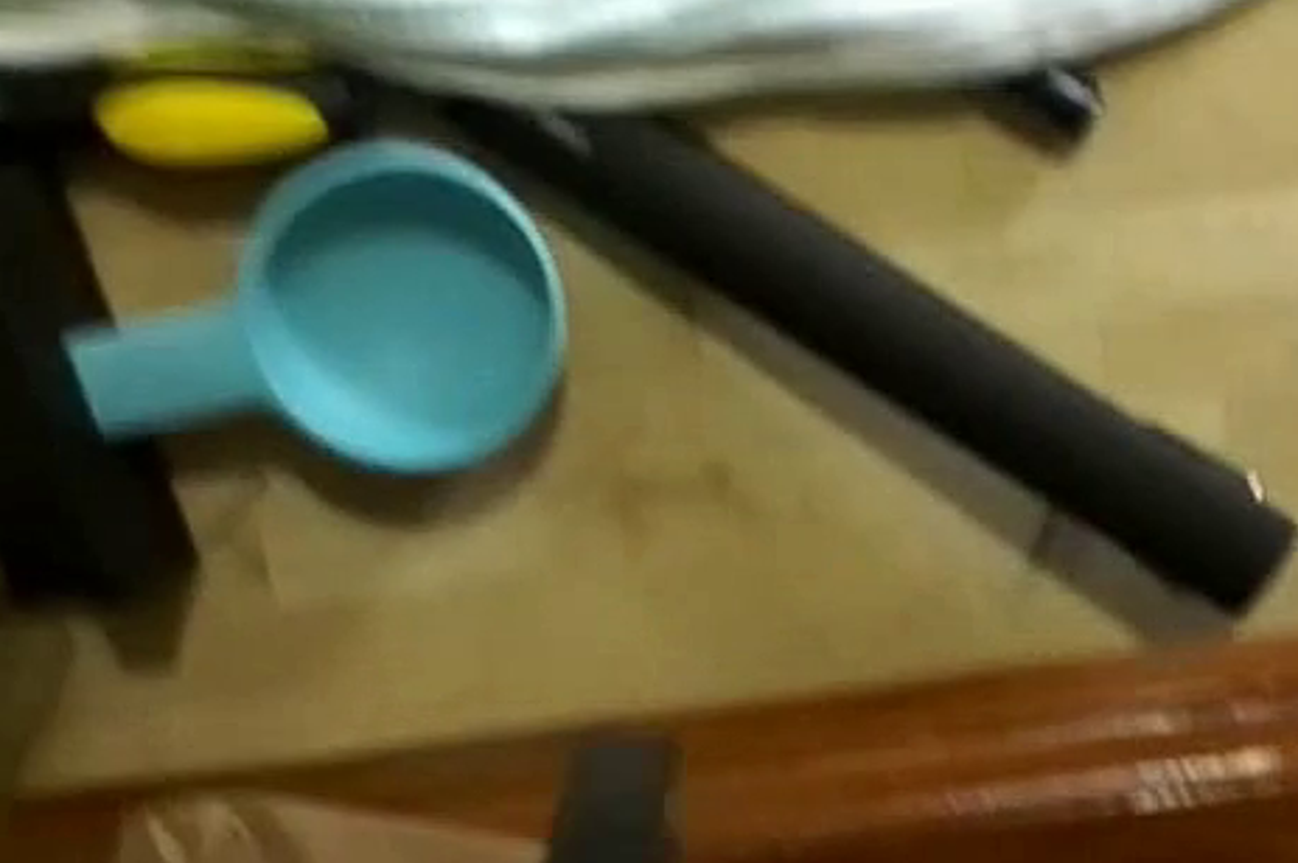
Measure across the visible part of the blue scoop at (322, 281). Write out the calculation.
True size ≈ 6.6 cm
Edges: (304, 436), (339, 150)
Size in pixels = √((339 − 304)² + (436 − 150)²) = 288 px
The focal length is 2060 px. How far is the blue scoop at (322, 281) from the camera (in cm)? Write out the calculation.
Depth = focal length × true size ÷ size in pixels = 2060 × 6.6 ÷ 288 = 47.2 cm
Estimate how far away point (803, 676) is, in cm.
52.8
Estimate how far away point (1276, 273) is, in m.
0.502
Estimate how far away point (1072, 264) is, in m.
0.499
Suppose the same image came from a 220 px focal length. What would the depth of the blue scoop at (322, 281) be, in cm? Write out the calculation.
Depth = focal length × true size ÷ size in pixels = 220 × 6.6 ÷ 288 = 5.0 cm
